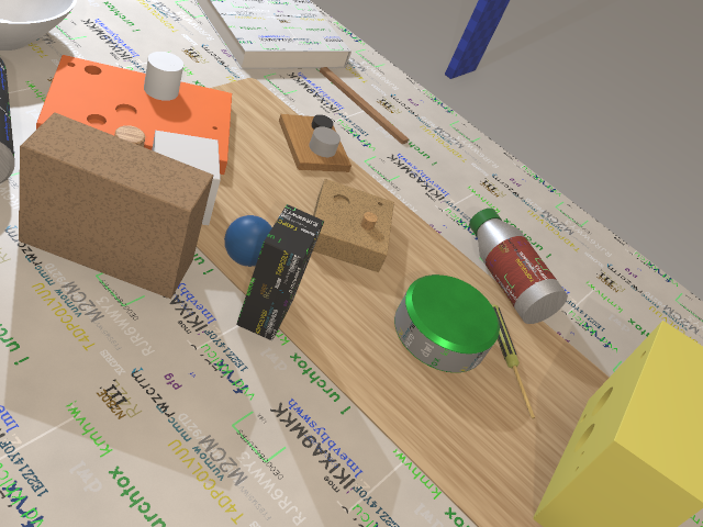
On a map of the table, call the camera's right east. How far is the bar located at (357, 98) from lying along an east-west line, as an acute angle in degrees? about 47°
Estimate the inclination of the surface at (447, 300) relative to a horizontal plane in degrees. about 0°
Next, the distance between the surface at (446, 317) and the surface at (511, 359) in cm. about 8 centimetres
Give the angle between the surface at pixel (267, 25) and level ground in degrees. about 0°
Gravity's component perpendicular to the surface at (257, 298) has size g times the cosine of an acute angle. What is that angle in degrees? about 90°
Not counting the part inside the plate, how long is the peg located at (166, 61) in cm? about 3 centimetres
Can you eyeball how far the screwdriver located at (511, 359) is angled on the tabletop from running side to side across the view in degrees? about 81°
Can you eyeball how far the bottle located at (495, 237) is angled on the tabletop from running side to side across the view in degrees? about 66°
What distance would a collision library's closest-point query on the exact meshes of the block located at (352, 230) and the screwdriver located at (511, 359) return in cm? about 11 centimetres
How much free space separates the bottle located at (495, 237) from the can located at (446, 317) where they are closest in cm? about 4 centimetres
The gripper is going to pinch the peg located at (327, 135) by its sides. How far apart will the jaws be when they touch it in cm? about 3 centimetres
